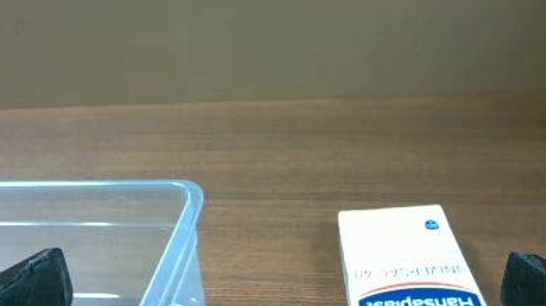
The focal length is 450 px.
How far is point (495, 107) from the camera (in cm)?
58.1
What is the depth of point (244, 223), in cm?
40.4
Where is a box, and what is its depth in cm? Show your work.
Location: (411, 291)
Endpoints: (345, 287), (470, 271)
Apparent span = √((470 - 345)² + (287 - 271)²) = 126 px
Actual span ≈ 8.0 cm
Distance from the camera = focal length × actual span / apparent span = 450 × 8.0 / 126 = 28.6 cm
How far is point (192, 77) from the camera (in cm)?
63.4
